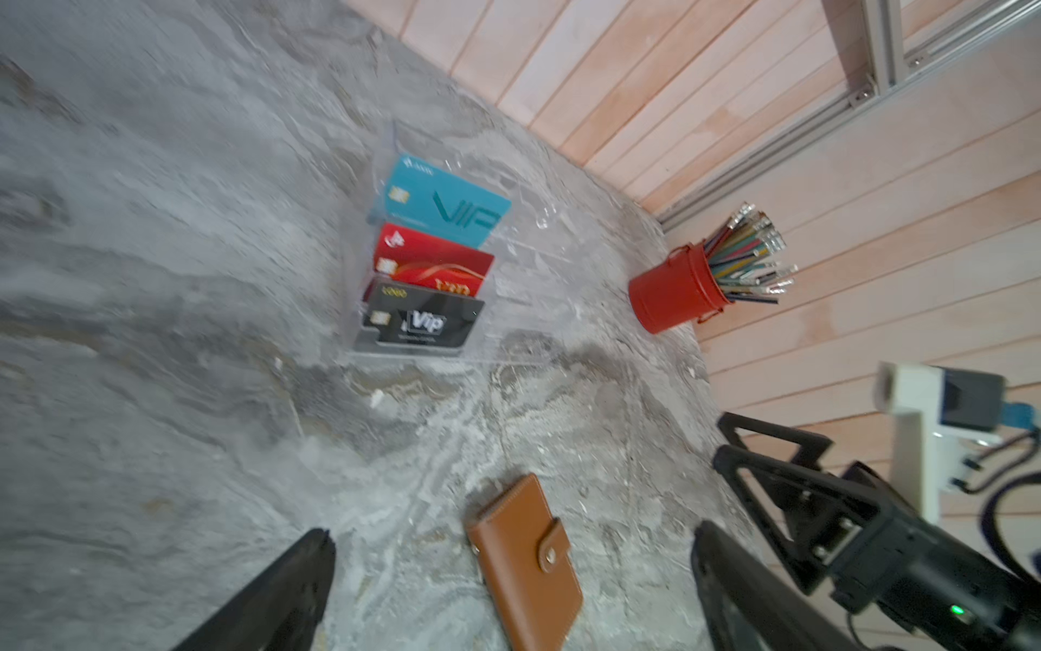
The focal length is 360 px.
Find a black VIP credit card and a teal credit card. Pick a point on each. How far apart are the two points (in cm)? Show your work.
Black VIP credit card: at (417, 315), depth ≈ 25.8 cm
Teal credit card: at (431, 202), depth ≈ 24.0 cm
Difference in the image plane ≈ 7.0 cm
Depth difference = 25.8 − 24.0 = 1.8 cm
Straight-line distance = √(difference in the image plane² + depth difference²) = √(7.0² + 1.8²) = 7.2 cm
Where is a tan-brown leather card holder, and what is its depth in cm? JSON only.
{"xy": [518, 538], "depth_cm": 26.4}
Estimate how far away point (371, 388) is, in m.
0.252
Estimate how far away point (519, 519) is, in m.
0.270
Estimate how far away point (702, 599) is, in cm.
8.8
